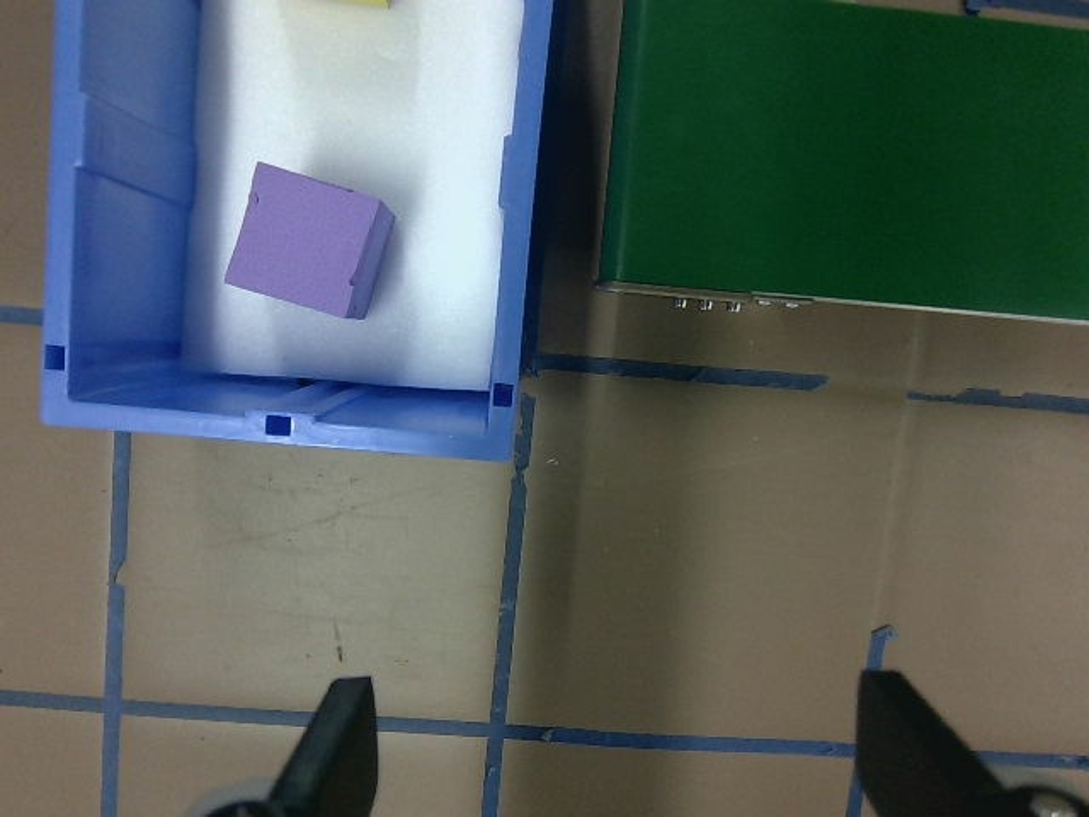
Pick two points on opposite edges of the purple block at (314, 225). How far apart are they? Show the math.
Actual size ≈ 6.1 cm
Opposite edges: (292, 302), (328, 182)
Apparent size = sqrt((328 - 292)^2 + (302 - 182)^2) = 125 px
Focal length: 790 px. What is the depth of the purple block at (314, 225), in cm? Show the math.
Distance = focal length * actual size / apparent size = 790 * 6.1 / 125 = 38.6 cm
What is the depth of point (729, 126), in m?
0.401
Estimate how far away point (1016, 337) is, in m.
0.486
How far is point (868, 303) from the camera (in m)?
0.415
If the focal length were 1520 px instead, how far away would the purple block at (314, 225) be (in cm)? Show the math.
Distance = focal length * actual size / apparent size = 1520 * 6.1 / 125 = 74.2 cm
